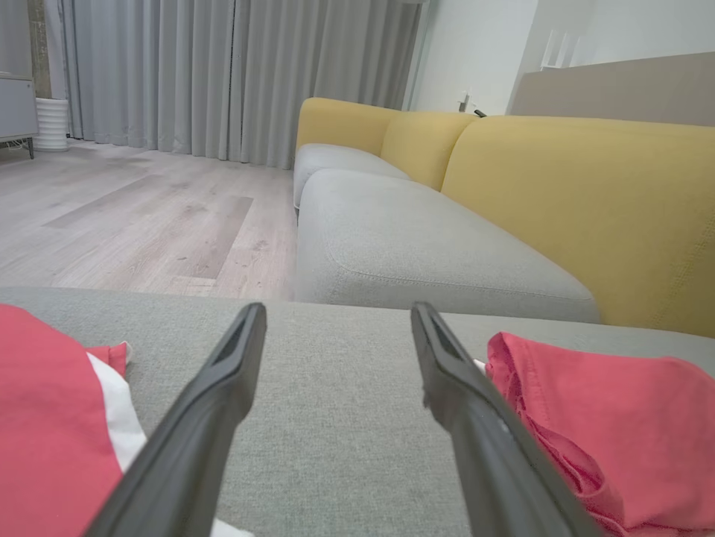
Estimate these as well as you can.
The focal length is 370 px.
The surface at (85, 301) and the surface at (698, 324) sit about 37.3 in from each other.
Measured from the camera, the farther of the surface at (555, 201) and the surface at (85, 301) is the surface at (555, 201).
From the lens, the surface at (183, 310) is about 13.3 in away.
